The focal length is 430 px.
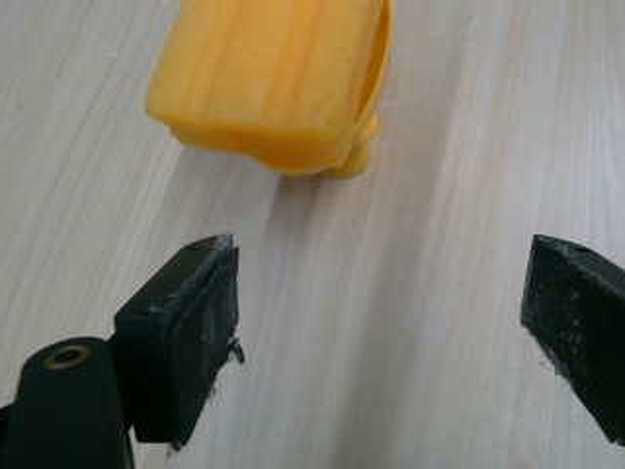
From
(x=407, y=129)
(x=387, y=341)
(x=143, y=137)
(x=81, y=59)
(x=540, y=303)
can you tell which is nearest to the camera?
(x=540, y=303)

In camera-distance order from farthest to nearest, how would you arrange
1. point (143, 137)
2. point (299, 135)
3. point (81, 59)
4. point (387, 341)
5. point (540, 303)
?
1. point (81, 59)
2. point (143, 137)
3. point (387, 341)
4. point (299, 135)
5. point (540, 303)

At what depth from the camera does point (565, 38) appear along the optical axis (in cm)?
21.5

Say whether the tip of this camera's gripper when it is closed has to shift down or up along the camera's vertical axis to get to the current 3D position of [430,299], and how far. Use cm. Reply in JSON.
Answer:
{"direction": "down", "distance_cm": 2.3}

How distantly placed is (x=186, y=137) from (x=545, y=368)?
0.176 m

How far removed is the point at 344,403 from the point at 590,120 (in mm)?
183

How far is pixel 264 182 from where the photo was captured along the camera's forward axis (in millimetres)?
230

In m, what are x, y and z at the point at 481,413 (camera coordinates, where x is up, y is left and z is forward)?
(-0.078, -0.073, 0.178)

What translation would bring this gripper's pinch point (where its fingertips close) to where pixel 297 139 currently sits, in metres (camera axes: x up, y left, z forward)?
(0.039, 0.023, 0.027)

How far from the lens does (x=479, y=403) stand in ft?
0.589

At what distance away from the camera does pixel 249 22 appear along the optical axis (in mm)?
149

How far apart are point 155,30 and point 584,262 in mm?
282

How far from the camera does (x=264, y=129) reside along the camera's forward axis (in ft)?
0.459

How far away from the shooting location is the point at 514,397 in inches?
6.96

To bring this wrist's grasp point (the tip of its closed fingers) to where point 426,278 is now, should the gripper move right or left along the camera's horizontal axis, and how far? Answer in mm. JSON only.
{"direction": "right", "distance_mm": 36}

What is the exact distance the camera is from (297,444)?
0.191m

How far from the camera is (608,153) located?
7.70 inches

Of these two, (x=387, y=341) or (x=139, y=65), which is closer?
(x=387, y=341)

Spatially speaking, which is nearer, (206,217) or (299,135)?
(299,135)

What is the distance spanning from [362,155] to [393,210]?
3.1 cm

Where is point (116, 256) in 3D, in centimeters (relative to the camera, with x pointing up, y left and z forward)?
(-1.2, 10.6, 23.7)

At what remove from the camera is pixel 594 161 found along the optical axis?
0.196 metres

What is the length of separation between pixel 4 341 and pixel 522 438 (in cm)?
26.3

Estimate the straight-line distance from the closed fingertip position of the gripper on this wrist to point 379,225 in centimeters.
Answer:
10.0

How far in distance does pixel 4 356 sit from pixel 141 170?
0.121 metres

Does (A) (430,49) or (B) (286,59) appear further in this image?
(A) (430,49)

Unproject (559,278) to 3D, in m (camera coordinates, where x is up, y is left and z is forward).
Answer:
(-0.009, -0.051, 0.084)
